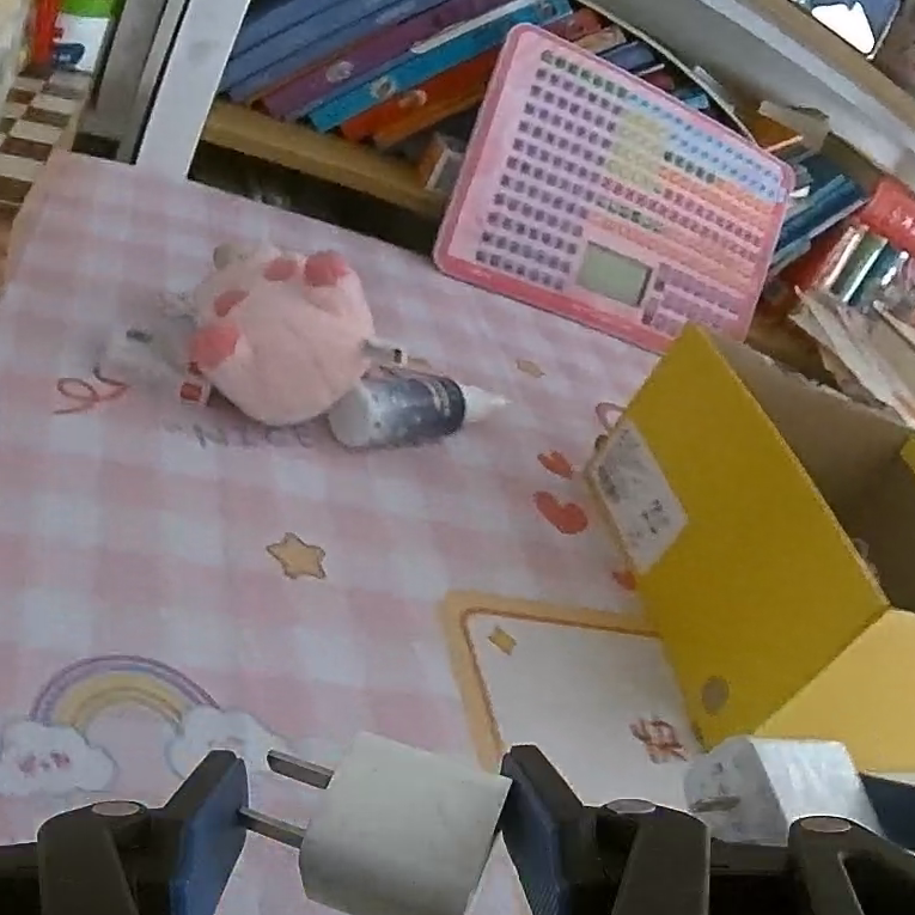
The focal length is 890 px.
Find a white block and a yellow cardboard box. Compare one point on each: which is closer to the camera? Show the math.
White block: at (401, 831), depth ≈ 12.8 cm
Yellow cardboard box: at (819, 577), depth ≈ 35.4 cm
Comparison: 12.8 < 35.4
Answer: white block
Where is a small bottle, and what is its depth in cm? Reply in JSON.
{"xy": [394, 404], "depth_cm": 43.9}
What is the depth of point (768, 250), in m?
0.74
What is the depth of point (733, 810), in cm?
20.6
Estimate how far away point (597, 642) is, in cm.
42.2
